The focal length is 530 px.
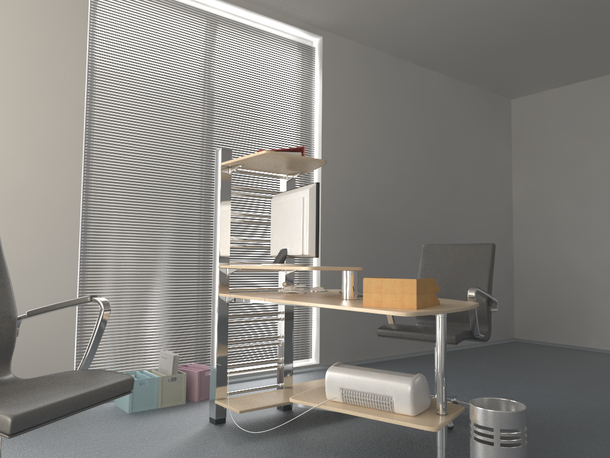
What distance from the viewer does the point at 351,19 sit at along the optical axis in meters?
4.53

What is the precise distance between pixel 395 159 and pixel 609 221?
2.48 m

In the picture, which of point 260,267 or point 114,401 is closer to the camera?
point 260,267

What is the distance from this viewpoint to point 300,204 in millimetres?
2671

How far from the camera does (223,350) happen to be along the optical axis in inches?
118

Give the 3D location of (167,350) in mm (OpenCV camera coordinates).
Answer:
(-924, 812, 3540)

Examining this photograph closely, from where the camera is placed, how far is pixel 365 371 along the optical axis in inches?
91.4

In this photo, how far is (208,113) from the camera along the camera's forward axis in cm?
405

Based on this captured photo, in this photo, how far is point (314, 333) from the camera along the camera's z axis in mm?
4598

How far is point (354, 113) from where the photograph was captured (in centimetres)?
492

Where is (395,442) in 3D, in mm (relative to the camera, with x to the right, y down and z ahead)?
(459, 1087, 2688)

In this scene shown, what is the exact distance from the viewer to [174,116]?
3.89 meters

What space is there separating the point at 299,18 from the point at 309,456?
3.50 meters

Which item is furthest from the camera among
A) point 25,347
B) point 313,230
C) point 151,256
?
point 151,256

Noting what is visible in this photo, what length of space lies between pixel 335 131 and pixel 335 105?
23cm

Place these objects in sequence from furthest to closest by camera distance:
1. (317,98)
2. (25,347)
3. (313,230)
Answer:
(317,98)
(25,347)
(313,230)

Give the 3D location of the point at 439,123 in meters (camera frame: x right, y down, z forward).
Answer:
(1.45, -1.14, 5.71)

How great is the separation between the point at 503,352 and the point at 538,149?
2.47 m

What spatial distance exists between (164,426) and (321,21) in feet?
11.3

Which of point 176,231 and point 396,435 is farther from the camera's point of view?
point 176,231

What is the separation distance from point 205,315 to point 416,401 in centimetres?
216

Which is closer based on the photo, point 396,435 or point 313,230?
point 313,230

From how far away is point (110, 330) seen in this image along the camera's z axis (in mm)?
3524
